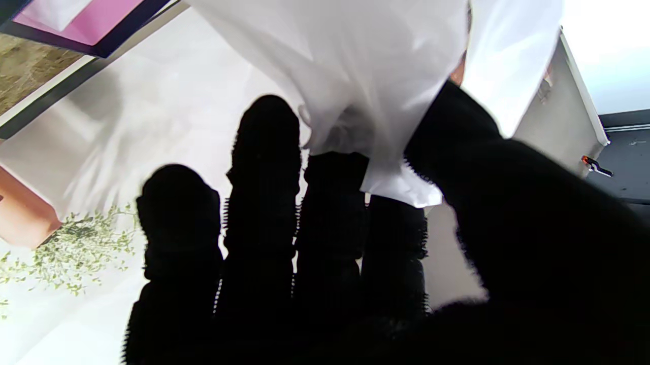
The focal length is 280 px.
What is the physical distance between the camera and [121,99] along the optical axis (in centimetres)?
48.2

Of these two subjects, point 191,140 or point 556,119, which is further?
point 556,119

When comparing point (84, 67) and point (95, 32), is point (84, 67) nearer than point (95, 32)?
No

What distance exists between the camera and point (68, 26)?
0.795 feet

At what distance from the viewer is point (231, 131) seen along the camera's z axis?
56.3cm

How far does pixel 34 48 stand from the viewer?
0.314 metres

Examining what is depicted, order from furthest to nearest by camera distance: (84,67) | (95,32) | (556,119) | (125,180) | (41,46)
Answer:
1. (556,119)
2. (125,180)
3. (84,67)
4. (41,46)
5. (95,32)

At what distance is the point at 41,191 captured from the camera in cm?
44.8

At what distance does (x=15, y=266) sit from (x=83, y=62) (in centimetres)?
35.0

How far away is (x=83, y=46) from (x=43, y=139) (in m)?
0.289

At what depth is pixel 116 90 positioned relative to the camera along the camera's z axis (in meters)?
0.478

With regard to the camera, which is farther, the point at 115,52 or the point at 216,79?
the point at 216,79

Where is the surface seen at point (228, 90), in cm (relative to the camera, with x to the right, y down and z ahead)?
(-17.3, -18.0, 55.3)

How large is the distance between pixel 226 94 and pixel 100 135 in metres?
0.229

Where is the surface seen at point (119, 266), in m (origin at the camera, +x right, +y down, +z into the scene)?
(-0.360, 0.156, 0.505)

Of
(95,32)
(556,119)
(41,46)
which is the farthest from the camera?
(556,119)

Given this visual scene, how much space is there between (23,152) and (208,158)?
280 millimetres

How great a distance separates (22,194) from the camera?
1.434 feet

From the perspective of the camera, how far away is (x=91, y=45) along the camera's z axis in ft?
0.909

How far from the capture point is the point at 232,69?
0.551 meters

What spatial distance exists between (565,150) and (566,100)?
0.176 m

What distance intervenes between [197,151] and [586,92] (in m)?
1.345

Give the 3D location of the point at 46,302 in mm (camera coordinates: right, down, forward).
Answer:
(-460, 209, 465)
